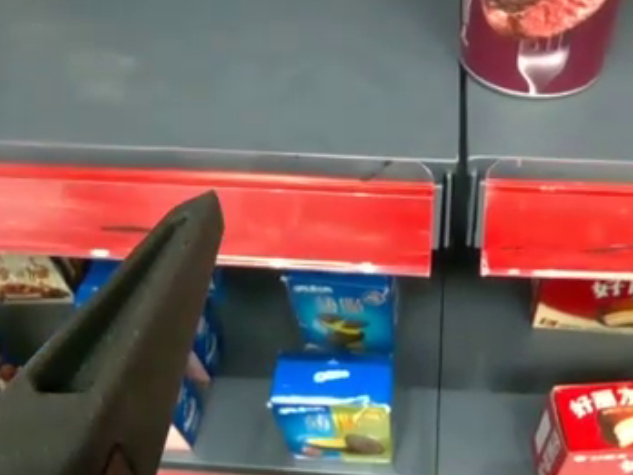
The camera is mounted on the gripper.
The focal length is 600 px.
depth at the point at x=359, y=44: 29 cm
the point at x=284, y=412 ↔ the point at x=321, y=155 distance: 29 cm
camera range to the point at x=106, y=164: 27 cm
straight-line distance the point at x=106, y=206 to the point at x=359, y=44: 14 cm
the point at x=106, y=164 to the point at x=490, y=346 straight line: 44 cm
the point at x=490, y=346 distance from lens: 58 cm
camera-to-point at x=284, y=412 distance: 48 cm
